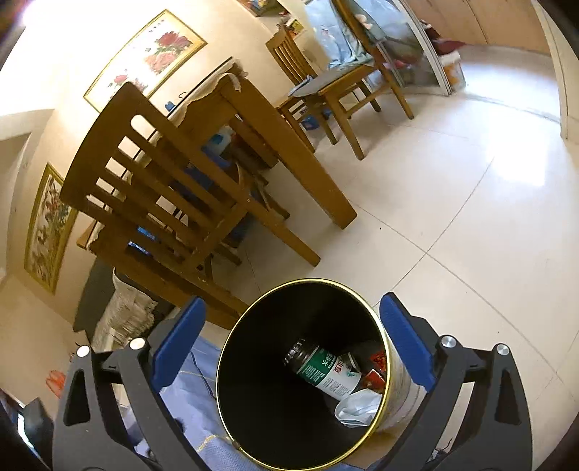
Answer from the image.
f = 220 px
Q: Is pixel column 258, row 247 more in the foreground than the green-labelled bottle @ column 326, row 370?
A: no
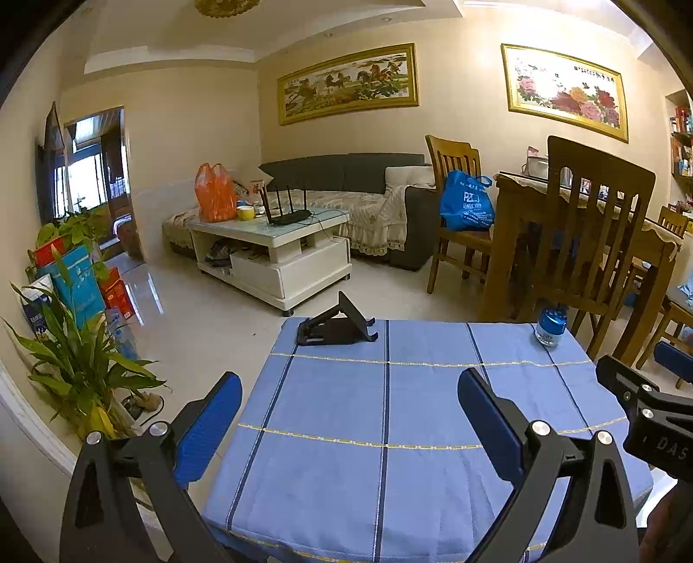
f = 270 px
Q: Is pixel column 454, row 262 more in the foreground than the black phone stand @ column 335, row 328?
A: no
